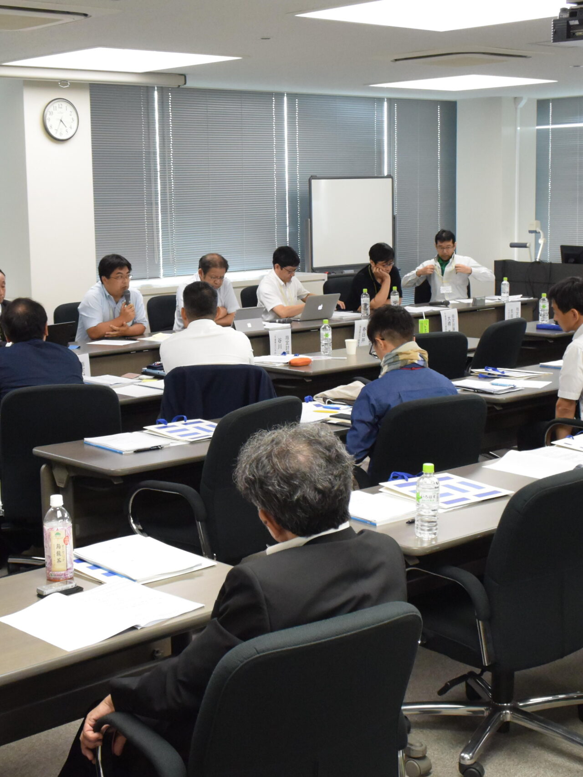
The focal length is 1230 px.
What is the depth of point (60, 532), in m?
3.079
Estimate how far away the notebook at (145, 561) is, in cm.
332.0
